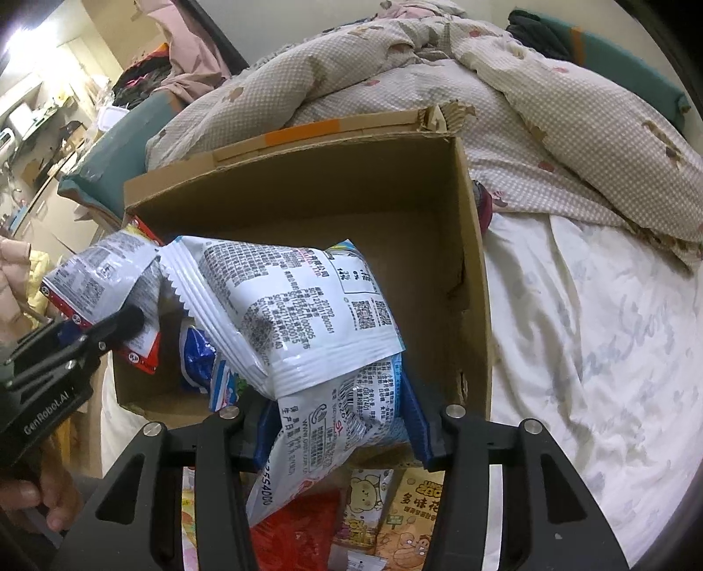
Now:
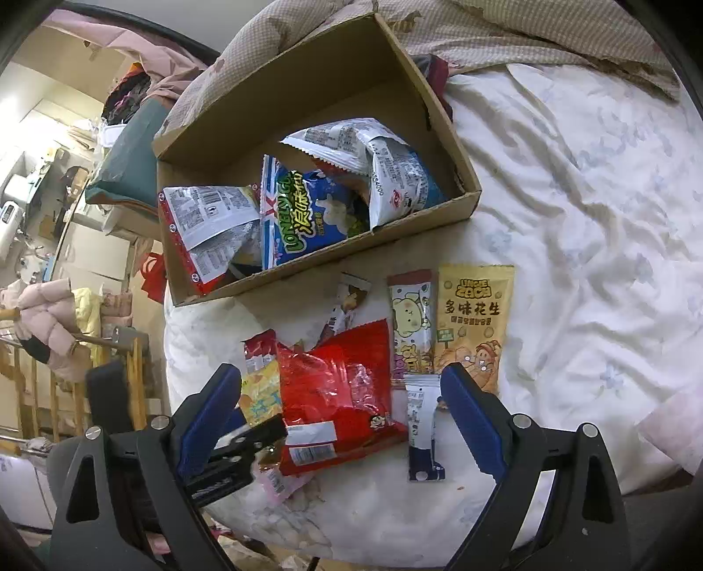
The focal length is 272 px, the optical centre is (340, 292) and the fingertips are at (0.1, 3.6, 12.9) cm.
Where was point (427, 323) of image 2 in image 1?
[380, 505]
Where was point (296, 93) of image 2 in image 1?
[311, 192]
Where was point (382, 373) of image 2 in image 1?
[327, 535]
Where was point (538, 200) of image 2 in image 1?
[529, 409]
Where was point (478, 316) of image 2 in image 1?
[430, 511]
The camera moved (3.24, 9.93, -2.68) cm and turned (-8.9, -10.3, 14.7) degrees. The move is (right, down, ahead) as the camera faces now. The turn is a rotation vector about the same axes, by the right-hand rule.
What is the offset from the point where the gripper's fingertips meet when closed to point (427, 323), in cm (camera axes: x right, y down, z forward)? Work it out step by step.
In image 1: (380, 505)
Lens distortion: too large to triangulate
Depth by eye ≈ 19.8 cm
Right of the camera ≈ 6.6 cm
Down from the camera ≈ 2.4 cm
From the fingertips = (right, down, depth) - fingertips = (6.6, 2.4, 19.8) - (0.1, 3.6, 12.9) = (6.5, -1.2, 6.9) cm
Is that point where the fingertips would close? no
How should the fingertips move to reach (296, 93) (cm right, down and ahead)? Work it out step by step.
In image 1: (311, 192)
Lens distortion: too large to triangulate
Depth by eye ≈ 22.1 cm
Right of the camera ≈ -4.6 cm
Down from the camera ≈ -20.4 cm
From the fingertips = (right, down, depth) - fingertips = (-4.6, -20.4, 22.1) - (0.1, 3.6, 12.9) = (-4.7, -24.0, 9.2) cm
Is that point where the fingertips would close? no
